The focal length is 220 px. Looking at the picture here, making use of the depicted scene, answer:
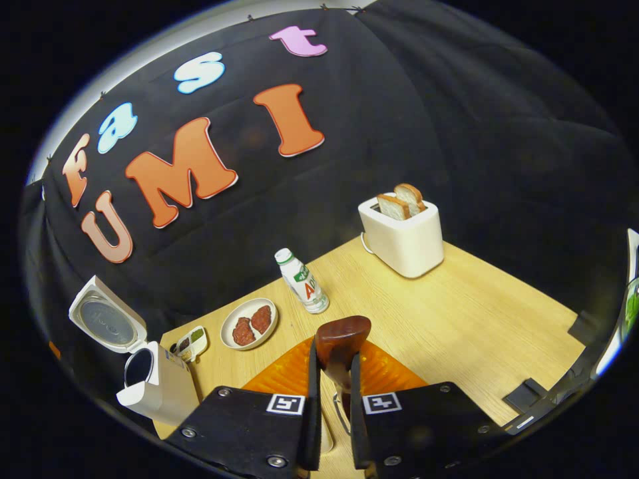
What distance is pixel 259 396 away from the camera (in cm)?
6.3

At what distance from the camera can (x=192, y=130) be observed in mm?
510

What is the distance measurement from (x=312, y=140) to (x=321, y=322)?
24.12 inches

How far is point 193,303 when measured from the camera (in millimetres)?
752

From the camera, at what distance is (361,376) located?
3.40 inches

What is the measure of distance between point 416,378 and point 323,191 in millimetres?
689

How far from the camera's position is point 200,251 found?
678mm

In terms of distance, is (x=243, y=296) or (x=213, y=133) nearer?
(x=213, y=133)

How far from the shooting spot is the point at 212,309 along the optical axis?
0.784 metres

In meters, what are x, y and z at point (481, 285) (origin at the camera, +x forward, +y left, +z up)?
(0.332, -0.329, -0.105)

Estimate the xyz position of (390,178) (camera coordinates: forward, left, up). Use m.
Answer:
(0.748, -0.267, 0.265)

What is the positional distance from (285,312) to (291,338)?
110 mm

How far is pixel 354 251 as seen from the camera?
67.4 cm

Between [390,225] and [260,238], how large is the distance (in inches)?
18.38

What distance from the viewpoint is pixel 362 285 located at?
0.514m

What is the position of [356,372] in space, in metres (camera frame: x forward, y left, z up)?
(0.090, -0.018, -0.079)

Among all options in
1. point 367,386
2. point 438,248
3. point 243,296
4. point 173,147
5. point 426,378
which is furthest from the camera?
point 243,296

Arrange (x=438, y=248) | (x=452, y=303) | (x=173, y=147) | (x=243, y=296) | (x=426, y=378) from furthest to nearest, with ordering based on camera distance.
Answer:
(x=243, y=296), (x=173, y=147), (x=438, y=248), (x=452, y=303), (x=426, y=378)

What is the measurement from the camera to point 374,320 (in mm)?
397

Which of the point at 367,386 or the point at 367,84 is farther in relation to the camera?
the point at 367,84

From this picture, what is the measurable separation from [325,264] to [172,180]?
1.996 ft

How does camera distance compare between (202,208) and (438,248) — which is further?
(202,208)

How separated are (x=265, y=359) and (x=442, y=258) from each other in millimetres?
494
